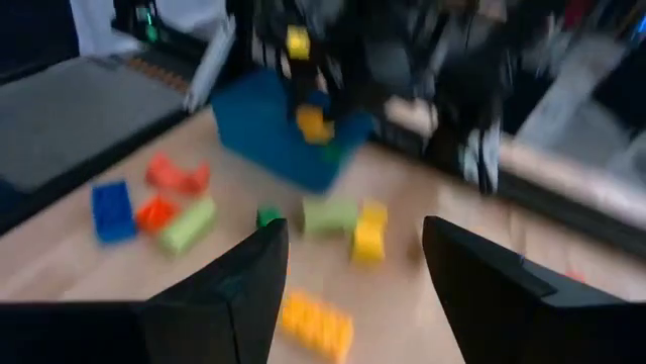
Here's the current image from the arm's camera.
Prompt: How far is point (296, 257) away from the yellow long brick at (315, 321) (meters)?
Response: 0.081 metres

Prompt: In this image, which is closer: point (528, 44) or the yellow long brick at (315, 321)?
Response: The yellow long brick at (315, 321)

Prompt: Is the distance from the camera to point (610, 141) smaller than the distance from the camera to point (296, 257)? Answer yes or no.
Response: No

